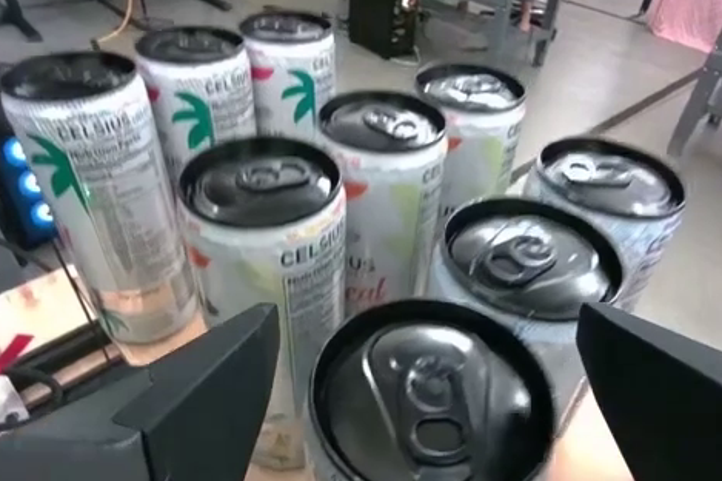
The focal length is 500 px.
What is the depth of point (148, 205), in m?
0.251
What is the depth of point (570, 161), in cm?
18.9
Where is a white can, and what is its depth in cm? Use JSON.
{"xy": [433, 409], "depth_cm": 10.8}
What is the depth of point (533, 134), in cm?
265.1
